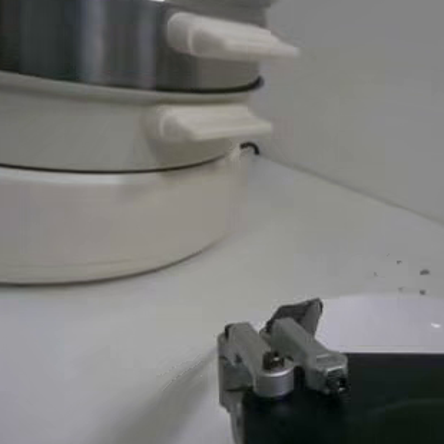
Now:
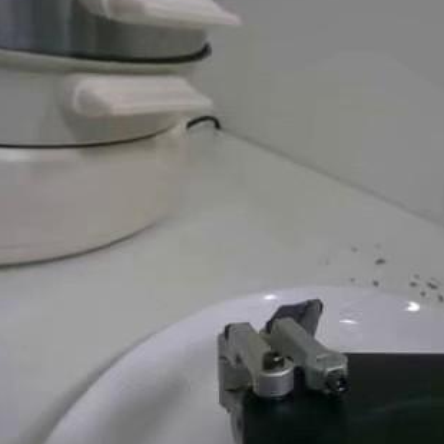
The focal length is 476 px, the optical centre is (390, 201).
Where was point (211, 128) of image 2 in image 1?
[251, 154]
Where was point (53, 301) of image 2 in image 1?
[137, 312]
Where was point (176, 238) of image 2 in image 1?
[236, 255]
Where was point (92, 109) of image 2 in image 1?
[175, 136]
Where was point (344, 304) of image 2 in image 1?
[399, 309]
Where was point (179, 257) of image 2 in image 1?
[241, 271]
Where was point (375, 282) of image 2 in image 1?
[422, 291]
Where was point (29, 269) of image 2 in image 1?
[112, 285]
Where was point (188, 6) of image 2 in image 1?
[255, 41]
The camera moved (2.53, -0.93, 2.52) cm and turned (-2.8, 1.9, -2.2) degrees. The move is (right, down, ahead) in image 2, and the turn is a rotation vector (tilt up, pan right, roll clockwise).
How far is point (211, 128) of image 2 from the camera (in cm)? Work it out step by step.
In image 1: (251, 154)
Lens distortion: small
Without the rotation = (251, 154) rotated by (2.8, -1.9, 2.2) degrees = (235, 124)
Disparity in x = 235 − 211 = 24 px
Pixels from centre = 235 − 390 = -155 px
Depth = (focal length × move right − pixels from centre × move ahead) / disparity = (476 × 2.53 − (-155) × 2.52) / 24 = (1204.28 − (-390.6)) / 24 = 1594.88 / 24 = 66.5 cm
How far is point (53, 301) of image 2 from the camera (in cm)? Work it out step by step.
In image 1: (137, 312)
Lens distortion: small
Without the rotation = (137, 312) rotated by (2.8, -1.9, 2.2) degrees = (115, 279)
Disparity in x = 115 − 53 = 62 px
Pixels from centre = 115 − 390 = -275 px
Depth = (focal length × move right − pixels from centre × move ahead) / disparity = (476 × 2.53 − (-275) × 2.52) / 62 = (1204.28 − (-693)) / 62 = 1897.28 / 62 = 30.6 cm
